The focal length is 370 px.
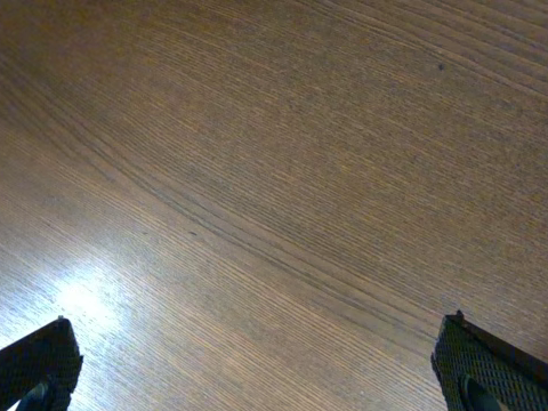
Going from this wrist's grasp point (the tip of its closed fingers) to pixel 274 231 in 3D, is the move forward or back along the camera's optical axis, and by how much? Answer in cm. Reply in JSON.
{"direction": "forward", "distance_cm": 15.8}

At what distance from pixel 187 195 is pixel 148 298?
0.09m

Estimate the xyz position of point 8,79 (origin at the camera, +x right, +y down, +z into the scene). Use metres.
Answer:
(-0.226, -0.108, 0.305)

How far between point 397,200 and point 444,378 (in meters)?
0.15

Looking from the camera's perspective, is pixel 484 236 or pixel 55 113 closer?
pixel 484 236

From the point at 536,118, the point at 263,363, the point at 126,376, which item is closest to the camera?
the point at 536,118

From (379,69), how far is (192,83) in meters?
0.13

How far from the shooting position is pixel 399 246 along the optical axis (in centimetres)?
23.5

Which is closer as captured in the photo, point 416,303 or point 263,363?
point 416,303

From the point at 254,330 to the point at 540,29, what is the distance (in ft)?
0.83

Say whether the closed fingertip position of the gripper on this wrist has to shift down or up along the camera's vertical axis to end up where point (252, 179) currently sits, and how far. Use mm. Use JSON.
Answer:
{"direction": "up", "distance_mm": 52}

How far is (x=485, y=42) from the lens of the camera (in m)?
0.22

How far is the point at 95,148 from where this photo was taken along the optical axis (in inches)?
11.27

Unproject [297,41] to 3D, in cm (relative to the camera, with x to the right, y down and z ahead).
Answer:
(1.5, -10.9, 24.7)

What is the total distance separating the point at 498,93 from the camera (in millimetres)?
219

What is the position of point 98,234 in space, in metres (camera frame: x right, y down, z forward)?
(-0.139, 0.023, 0.287)

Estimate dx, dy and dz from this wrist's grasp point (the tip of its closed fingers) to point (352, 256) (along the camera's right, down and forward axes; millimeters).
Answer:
(55, -1, 146)

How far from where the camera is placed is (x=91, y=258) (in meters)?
0.29

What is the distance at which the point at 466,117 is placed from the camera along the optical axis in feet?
0.73

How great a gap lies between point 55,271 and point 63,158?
9.4 centimetres

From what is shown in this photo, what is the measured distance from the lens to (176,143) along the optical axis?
0.27 m

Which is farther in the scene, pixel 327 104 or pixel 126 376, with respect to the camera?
pixel 126 376

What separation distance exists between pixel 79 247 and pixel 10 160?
0.329ft

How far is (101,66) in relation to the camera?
0.28 meters

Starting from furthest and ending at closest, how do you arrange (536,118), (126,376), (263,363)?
(126,376) > (263,363) > (536,118)

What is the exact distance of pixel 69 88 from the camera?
29.1cm

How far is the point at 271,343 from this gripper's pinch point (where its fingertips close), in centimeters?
17.3
